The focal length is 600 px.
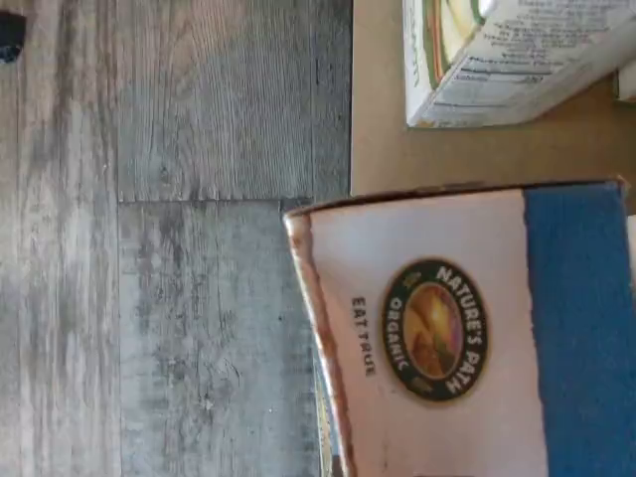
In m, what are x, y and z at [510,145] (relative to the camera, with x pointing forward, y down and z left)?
(0.321, -0.055, -0.098)

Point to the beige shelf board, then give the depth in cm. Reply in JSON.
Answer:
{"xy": [467, 155], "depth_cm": 32.2}

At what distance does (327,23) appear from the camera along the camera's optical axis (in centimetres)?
40.7

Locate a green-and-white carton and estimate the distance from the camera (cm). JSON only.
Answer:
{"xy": [507, 60], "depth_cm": 20.1}

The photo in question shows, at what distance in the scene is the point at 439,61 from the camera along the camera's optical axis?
0.23m

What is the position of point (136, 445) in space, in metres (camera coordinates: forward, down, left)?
(0.407, 0.132, 0.128)

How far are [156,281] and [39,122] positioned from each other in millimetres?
135

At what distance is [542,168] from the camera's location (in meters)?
0.32

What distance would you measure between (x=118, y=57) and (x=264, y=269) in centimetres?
17.5

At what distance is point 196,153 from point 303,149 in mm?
73

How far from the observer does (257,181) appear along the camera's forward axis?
407 millimetres

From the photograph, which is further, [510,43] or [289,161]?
[289,161]

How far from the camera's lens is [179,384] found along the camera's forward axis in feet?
1.33

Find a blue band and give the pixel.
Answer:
(584,333)

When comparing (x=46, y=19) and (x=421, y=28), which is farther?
(x=46, y=19)

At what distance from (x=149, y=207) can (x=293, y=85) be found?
0.13 metres

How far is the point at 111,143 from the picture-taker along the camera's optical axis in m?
0.41

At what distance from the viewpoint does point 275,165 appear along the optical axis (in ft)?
1.33

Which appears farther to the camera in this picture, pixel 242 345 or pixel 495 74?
pixel 242 345

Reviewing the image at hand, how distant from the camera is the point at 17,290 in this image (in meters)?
0.41
